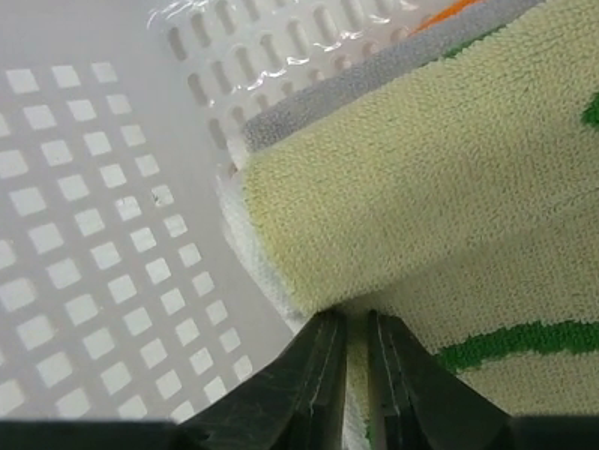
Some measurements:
- depth reading for the spot at pixel (365, 279): 4.9 in
- the spot at pixel (195, 75) farther than the spot at pixel (397, 150) by: 2.9 in
- distance from camera to the spot at pixel (425, 269): 4.9 in
- lens-to-spot at pixel (578, 44) distance: 4.1 in
